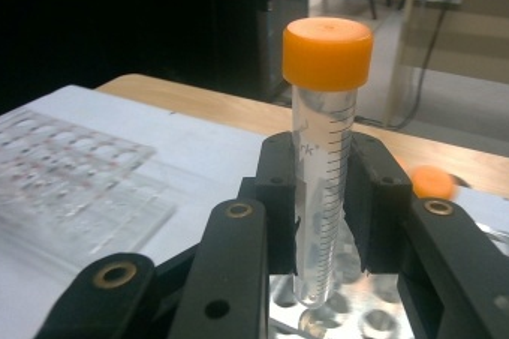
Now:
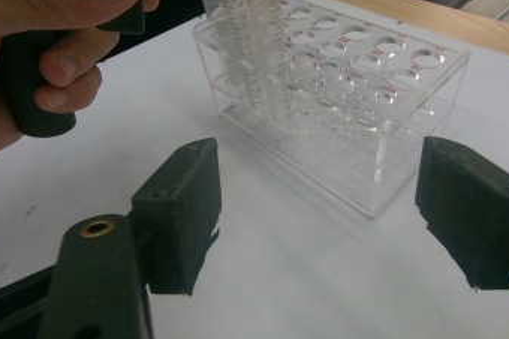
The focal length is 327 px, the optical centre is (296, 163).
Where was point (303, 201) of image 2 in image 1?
[52, 280]
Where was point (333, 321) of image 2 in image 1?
out of view
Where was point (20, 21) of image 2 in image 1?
out of view
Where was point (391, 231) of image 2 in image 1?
hidden
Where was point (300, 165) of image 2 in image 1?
[56, 250]
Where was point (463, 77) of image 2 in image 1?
[208, 152]
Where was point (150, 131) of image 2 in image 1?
out of view
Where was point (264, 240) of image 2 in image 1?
[4, 325]
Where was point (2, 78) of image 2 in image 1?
out of view
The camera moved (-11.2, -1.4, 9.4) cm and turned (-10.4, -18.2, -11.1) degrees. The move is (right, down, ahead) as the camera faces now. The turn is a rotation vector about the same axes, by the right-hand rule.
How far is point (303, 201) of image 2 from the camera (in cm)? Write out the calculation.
Same point in image 1: (52, 280)
Lens distortion: small
Corrected for the turn = (52, 280) rotated by (10.4, 18.2, 11.1) degrees = (182, 173)
Shift in x = 182 − 303 = -121 px
Pixels from centre = 182 − 296 = -114 px
Depth = (focal length × move right − pixels from centre × move ahead) ÷ shift = (327 × (-11.2) − (-114) × 9.4) ÷ (-121) = (-3662.4 − (-1071.6)) ÷ (-121) = -2590.8 ÷ (-121) = 21.4 cm
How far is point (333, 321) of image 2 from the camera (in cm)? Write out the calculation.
Same point in image 1: out of view, so can't triangulate
Depth by eye ≈ 15.9 cm
